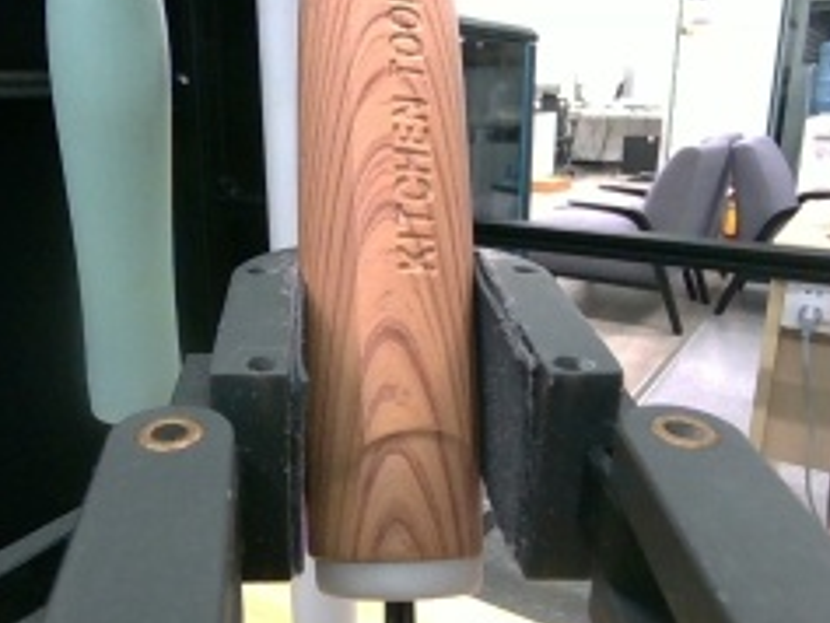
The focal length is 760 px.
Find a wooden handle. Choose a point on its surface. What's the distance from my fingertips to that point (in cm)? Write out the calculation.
Where the fingertips would meet: pixel (401, 338), depth ≈ 11.2 cm
Wooden handle: pixel (386, 208), depth ≈ 9.5 cm
Ahead = object depth − fingertip depth = 9.5 − 11.2 = -1.7 cm
Right of the fingertips ≈ -0.3 cm
Down from the fingertips ≈ -1.7 cm
Total distance = √(ahead² + right² + down²) = √((-1.7)² + (-0.3)² + (-1.7)²) = 2.4 cm
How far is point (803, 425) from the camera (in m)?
1.388
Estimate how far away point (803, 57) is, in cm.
426.2
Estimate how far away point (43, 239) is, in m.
1.304
